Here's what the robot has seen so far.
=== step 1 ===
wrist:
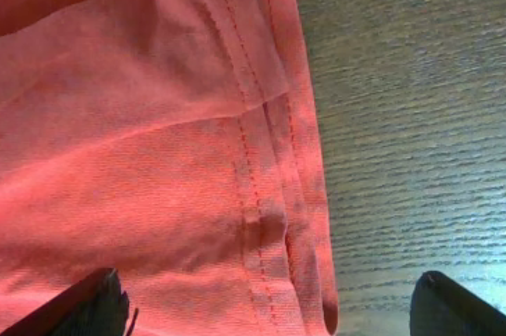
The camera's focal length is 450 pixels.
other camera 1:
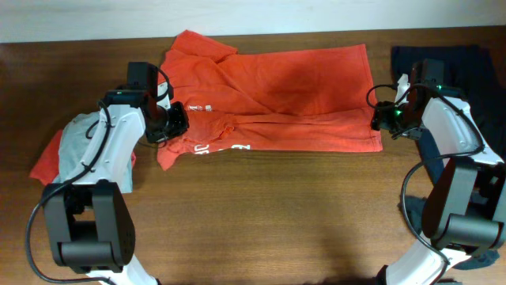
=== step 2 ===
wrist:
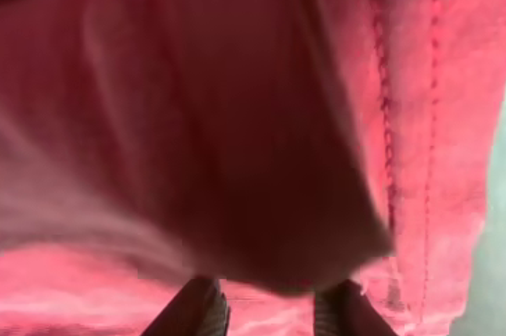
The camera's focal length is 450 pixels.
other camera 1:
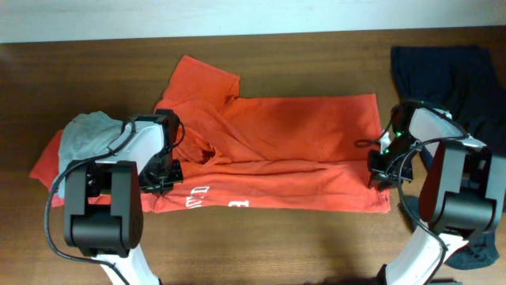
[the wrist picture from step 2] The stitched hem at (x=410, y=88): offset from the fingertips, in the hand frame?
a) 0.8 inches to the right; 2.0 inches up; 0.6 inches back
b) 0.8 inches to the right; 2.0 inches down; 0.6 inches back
a)
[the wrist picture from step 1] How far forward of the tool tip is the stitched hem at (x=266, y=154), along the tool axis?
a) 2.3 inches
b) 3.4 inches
a)
